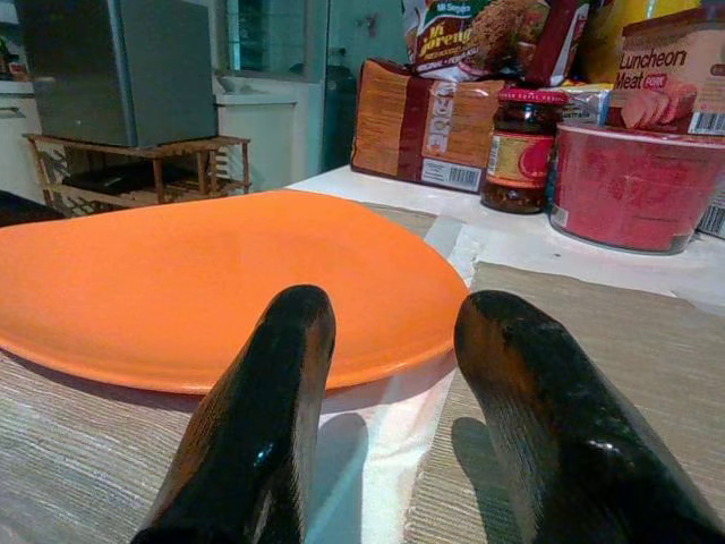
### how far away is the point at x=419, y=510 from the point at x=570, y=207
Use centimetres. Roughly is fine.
31

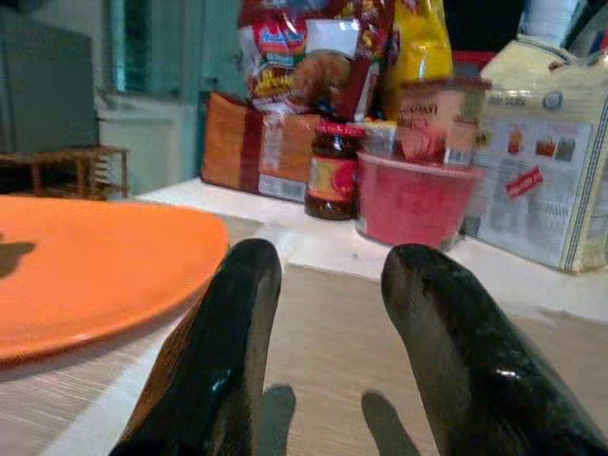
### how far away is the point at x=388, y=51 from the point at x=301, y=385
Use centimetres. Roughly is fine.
42

